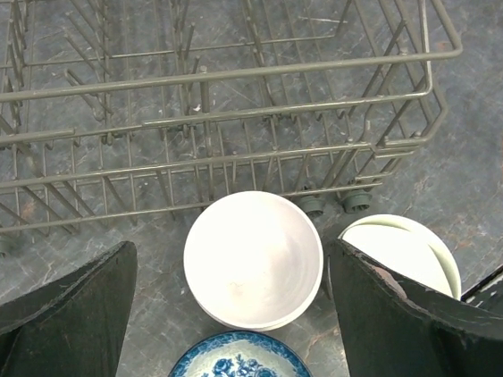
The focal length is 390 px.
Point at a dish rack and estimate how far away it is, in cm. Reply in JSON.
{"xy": [155, 99], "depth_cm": 49.0}
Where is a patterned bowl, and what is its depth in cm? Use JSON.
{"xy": [239, 374], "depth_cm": 32.3}
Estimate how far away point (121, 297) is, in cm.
12.9
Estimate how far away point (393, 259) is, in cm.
36.4
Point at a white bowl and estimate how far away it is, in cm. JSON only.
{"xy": [253, 251], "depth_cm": 35.1}
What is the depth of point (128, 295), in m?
0.136
